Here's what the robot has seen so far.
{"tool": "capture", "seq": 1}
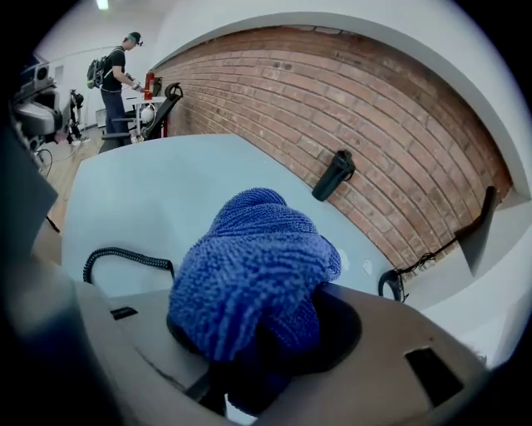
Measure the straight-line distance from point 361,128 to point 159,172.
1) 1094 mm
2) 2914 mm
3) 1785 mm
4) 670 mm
4) 670 mm

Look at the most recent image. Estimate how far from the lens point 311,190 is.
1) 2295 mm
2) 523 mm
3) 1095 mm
2) 523 mm

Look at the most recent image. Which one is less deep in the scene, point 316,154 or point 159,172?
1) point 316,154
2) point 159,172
2) point 159,172

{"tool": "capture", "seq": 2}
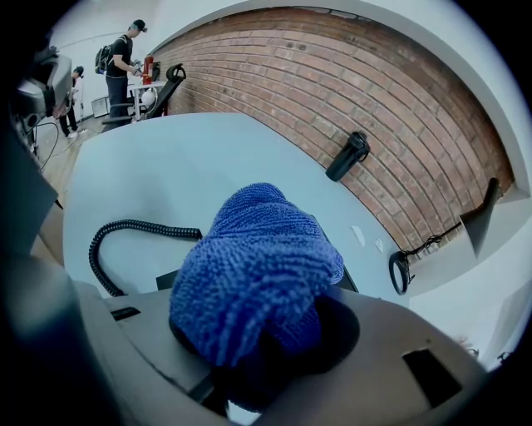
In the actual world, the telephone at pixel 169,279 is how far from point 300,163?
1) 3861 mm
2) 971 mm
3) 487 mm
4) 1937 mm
3) 487 mm

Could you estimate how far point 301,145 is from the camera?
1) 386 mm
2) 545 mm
2) 545 mm

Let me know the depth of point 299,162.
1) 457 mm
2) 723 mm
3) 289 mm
1) 457 mm

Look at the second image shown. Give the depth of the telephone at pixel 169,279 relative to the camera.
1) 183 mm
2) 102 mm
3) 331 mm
2) 102 mm

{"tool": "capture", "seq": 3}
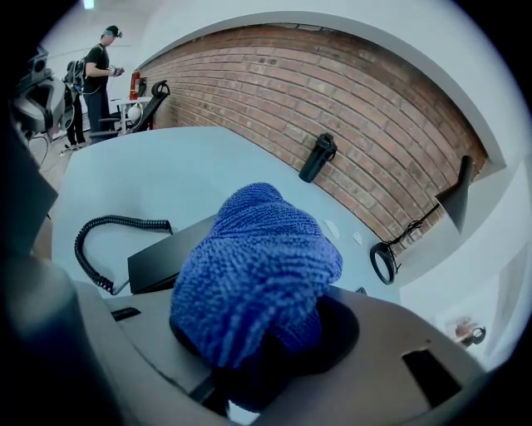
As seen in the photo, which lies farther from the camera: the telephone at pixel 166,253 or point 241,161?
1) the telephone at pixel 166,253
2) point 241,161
2) point 241,161

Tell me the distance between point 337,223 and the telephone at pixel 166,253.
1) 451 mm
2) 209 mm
1) 451 mm

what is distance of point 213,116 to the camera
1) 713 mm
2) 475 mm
1) 713 mm

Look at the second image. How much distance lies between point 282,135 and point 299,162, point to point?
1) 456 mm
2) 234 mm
2) 234 mm

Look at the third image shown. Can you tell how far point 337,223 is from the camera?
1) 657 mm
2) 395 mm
2) 395 mm

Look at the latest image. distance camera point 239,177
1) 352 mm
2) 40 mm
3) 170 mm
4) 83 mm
1) 352 mm

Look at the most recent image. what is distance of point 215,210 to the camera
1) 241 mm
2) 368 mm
1) 241 mm

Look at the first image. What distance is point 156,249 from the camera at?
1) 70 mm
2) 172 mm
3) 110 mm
2) 172 mm

